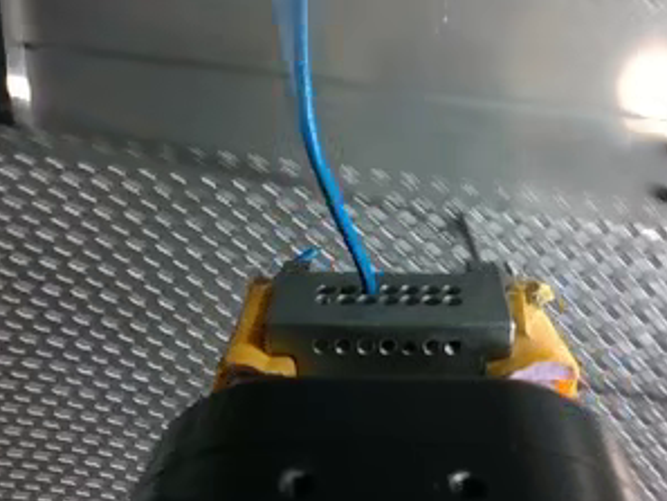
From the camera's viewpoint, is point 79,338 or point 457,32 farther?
point 79,338

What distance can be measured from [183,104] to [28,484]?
1.144ft

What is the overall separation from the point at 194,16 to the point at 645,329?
1.240 ft

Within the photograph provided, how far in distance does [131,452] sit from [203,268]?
0.175m

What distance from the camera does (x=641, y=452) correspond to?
510 millimetres

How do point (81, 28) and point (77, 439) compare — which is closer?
point (81, 28)

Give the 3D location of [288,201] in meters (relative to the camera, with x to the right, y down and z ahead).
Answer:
(-0.031, -0.034, 0.479)

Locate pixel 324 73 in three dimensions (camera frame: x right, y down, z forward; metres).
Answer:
(-0.005, -0.116, 0.449)

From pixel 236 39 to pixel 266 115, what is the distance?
0.050 meters

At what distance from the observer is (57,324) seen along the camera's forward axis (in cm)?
52.9

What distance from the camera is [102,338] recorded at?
52.9 cm

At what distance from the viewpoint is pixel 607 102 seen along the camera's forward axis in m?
0.434

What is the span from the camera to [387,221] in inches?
18.70

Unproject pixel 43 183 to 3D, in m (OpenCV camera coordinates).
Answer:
(-0.200, -0.046, 0.494)

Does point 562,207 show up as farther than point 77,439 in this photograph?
No

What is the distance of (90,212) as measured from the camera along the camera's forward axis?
19.58 inches

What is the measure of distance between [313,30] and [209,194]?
0.433ft

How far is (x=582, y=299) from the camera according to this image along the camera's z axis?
0.477m

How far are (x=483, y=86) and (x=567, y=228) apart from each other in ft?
0.374

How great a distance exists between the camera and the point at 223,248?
1.623 feet

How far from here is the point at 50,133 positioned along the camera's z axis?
18.97 inches
